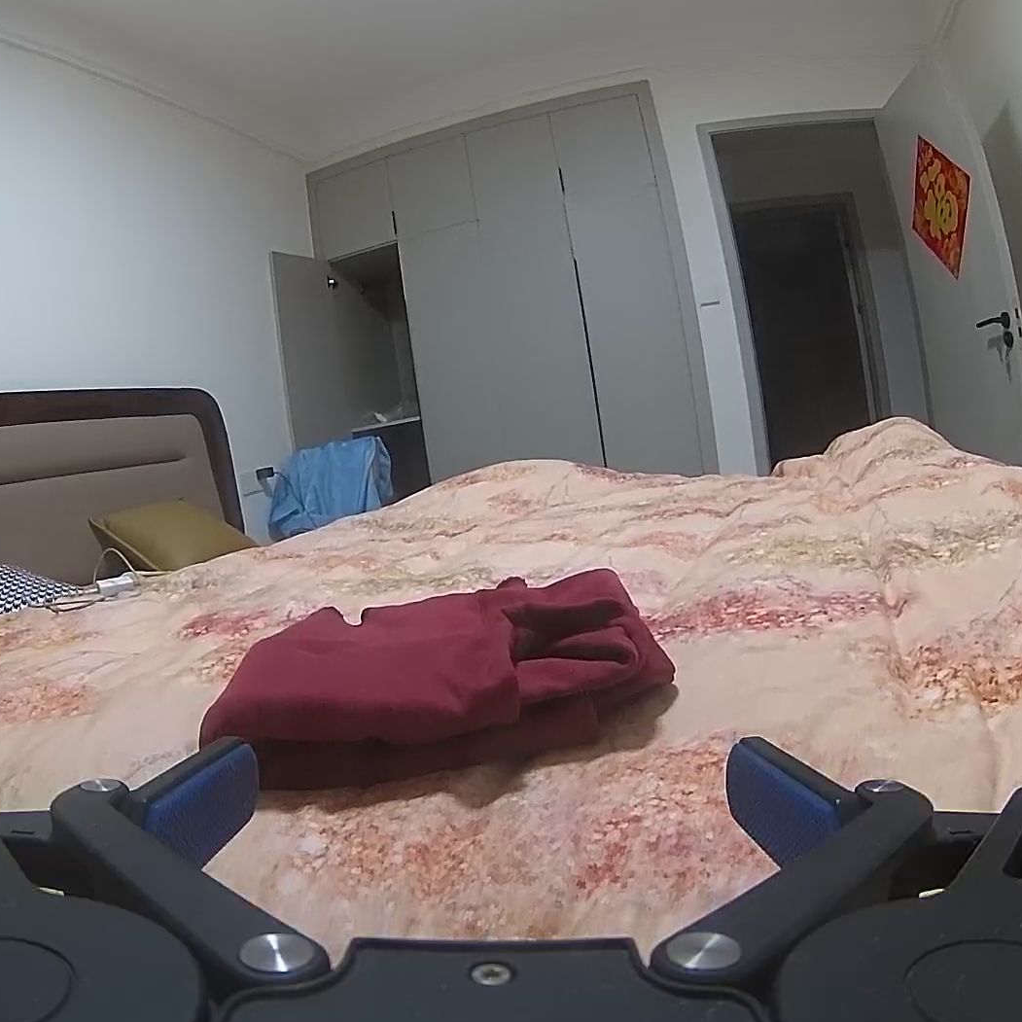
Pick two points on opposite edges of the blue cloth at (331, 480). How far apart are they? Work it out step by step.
Real size ≈ 53.9 cm
Edge pixels: (271, 501), (390, 461)
Apparent size = √((390 − 271)² + (501 − 461)²) = 126 px
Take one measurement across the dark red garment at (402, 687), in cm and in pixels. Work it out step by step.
Real size ≈ 24.6 cm
Edge pixels: (204, 719), (658, 646)
Apparent size = √((658 − 204)² + (719 − 646)²) = 460 px
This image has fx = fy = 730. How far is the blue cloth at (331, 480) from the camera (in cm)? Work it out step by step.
Distance = focal length × real size ÷ apparent size = 730 × 53.9 ÷ 126 = 312.3 cm
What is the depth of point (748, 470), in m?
2.94
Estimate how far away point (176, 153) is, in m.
2.47
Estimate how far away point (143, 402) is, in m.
2.10
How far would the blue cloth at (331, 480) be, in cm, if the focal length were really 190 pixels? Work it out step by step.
Distance = focal length × real size ÷ apparent size = 190 × 53.9 ÷ 126 = 81.3 cm
